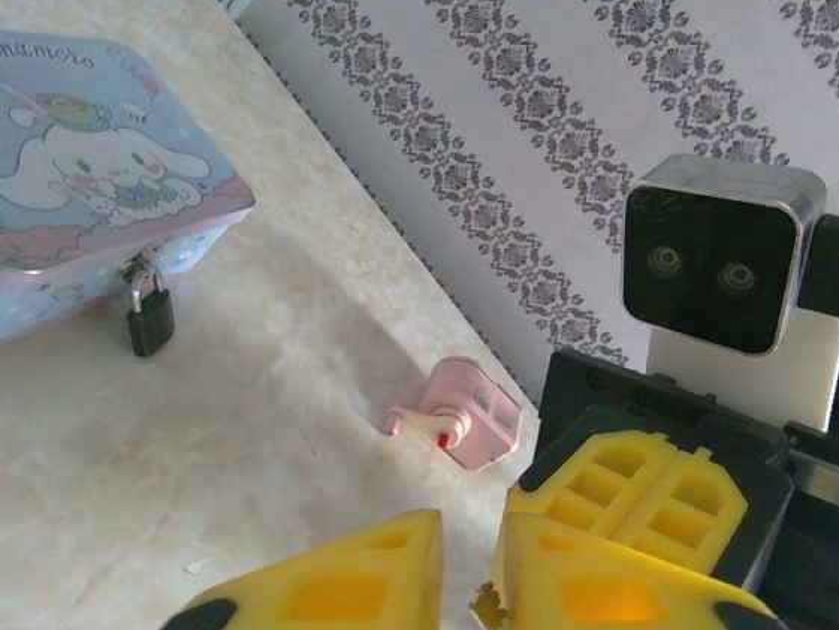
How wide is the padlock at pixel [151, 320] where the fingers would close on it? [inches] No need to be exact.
1in

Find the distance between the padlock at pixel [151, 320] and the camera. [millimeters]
332mm

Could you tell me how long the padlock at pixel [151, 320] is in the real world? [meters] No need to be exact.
0.05m

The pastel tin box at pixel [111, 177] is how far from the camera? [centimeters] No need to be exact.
30cm

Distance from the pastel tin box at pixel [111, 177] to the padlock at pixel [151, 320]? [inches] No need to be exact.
3in

